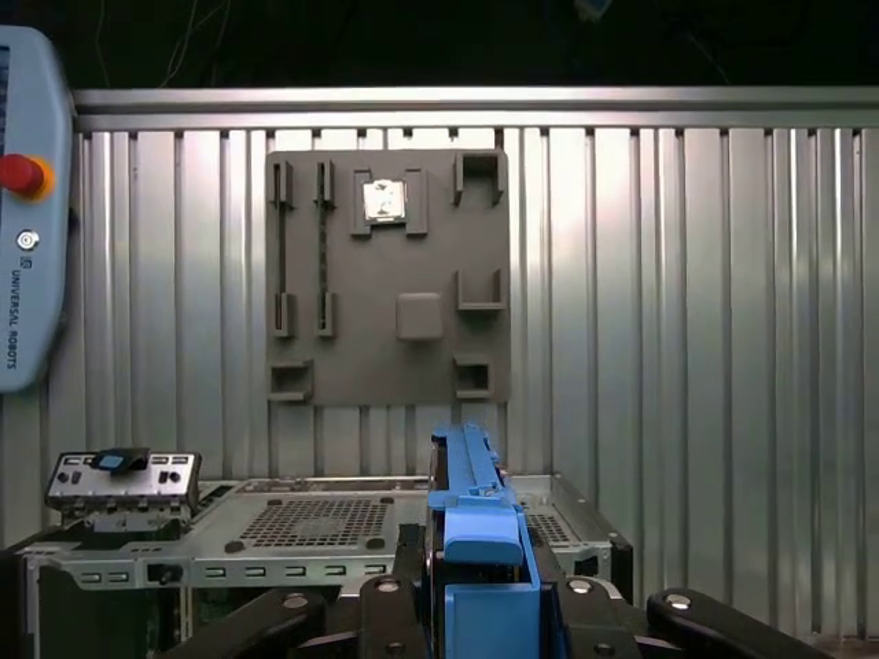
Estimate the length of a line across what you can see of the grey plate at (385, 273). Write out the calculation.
True span: about 21.6 cm
Edges: (385, 150), (391, 405)
Span in pixels = sqrt((391 - 385)^2 + (405 - 150)^2) = 255 px
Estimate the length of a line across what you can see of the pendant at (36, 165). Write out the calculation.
True span: about 28.0 cm
Edges: (36, 30), (36, 379)
Span in pixels = 379 - 30 = 349 px
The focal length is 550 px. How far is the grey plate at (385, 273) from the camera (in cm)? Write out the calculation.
Depth = focal length * true span / span in pixels = 550 * 21.6 / 255 = 46.6 cm
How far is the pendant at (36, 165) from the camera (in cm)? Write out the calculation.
Depth = focal length * true span / span in pixels = 550 * 28.0 / 349 = 44.1 cm
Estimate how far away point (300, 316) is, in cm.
45.7
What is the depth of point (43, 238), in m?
0.429
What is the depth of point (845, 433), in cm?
46.8
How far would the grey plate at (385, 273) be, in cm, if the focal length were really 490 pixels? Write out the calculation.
Depth = focal length * true span / span in pixels = 490 * 21.6 / 255 = 41.5 cm
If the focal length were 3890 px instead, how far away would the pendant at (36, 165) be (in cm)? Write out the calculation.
Depth = focal length * true span / span in pixels = 3890 * 28.0 / 349 = 312.1 cm
